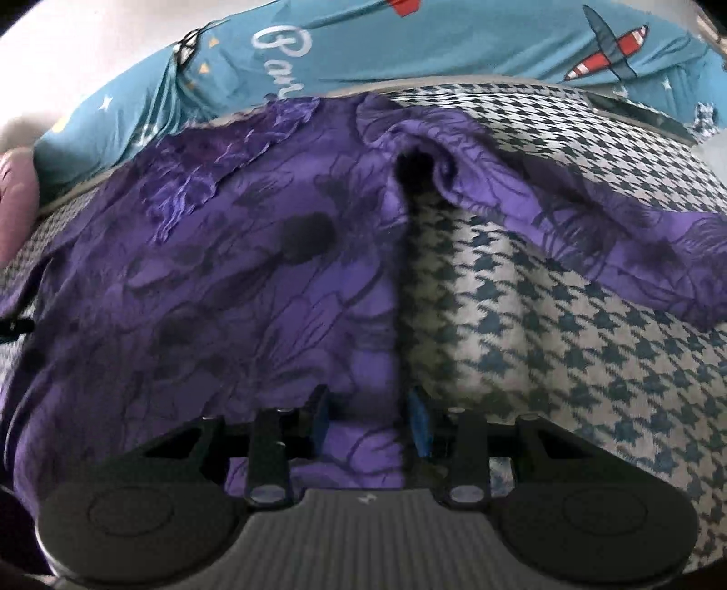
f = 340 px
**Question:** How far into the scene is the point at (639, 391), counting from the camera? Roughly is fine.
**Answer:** Maybe 133 mm.

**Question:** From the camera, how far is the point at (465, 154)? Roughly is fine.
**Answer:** Roughly 206 mm.

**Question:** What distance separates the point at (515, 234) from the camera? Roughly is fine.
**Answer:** 199 mm or so.

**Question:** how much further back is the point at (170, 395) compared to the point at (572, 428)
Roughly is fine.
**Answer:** Close to 53 mm.

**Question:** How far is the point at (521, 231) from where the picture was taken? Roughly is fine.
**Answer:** Roughly 191 mm from the viewpoint.

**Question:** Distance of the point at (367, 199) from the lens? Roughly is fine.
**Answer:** About 244 mm.

